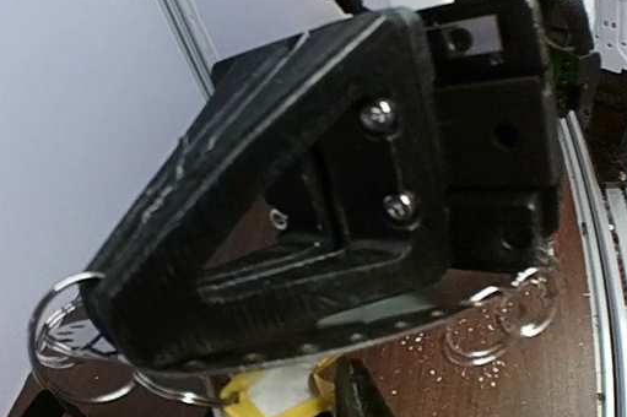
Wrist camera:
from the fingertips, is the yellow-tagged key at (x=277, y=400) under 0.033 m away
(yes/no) yes
